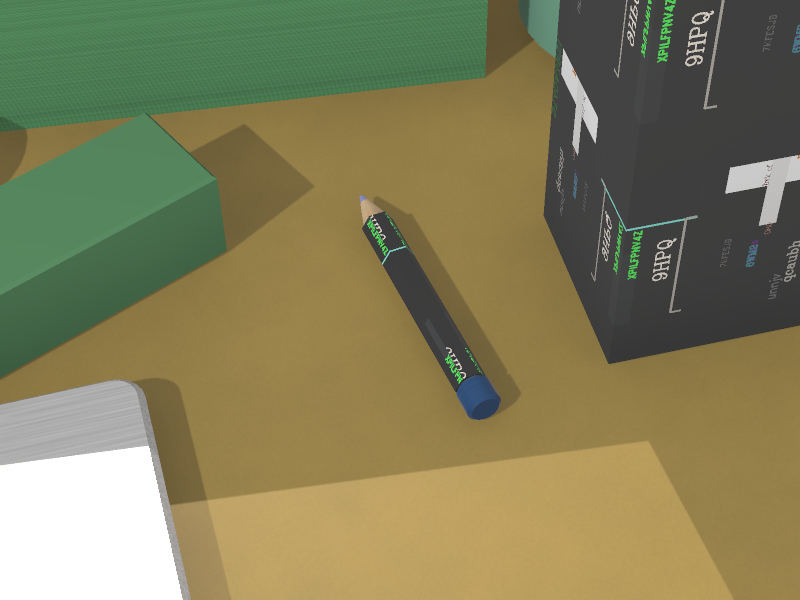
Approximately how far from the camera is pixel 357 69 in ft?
1.738

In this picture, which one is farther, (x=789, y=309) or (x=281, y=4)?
(x=281, y=4)

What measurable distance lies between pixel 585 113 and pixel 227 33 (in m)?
0.136

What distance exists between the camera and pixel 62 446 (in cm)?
42.4

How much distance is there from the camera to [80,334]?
18.35 inches

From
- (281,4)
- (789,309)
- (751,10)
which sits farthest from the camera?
(281,4)

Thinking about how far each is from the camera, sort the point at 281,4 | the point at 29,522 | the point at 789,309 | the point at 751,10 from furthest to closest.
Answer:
the point at 281,4, the point at 789,309, the point at 29,522, the point at 751,10

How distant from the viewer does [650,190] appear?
40.6 cm

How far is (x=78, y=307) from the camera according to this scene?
458mm

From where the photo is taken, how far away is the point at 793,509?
1.385ft

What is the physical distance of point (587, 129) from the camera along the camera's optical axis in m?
0.432

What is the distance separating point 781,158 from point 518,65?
0.154 metres

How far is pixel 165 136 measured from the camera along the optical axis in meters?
0.475

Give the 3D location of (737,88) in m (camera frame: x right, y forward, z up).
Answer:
(0.082, 0.387, 0.051)

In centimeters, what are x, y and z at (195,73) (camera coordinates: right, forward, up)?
(-6.6, 52.0, 7.4)

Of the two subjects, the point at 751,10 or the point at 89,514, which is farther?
the point at 89,514

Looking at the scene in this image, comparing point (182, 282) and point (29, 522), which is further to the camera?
point (182, 282)

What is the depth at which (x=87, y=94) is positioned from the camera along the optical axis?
52.0cm

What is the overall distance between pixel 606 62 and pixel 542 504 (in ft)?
0.383

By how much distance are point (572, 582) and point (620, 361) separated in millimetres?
75

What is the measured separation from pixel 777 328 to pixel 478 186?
0.343 feet

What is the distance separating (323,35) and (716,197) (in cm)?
15.9

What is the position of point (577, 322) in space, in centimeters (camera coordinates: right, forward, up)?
(5.2, 46.7, -0.7)
